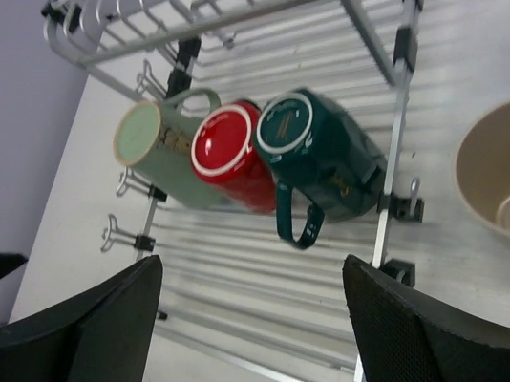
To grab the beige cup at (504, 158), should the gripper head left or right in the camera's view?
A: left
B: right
B
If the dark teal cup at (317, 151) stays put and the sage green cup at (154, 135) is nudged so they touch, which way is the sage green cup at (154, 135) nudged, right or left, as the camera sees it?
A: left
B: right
B
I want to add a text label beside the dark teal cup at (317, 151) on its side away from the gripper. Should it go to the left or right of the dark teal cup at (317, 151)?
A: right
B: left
A
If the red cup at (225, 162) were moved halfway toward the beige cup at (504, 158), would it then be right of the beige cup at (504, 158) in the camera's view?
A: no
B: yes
A
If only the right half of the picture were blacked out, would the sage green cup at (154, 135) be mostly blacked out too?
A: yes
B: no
B
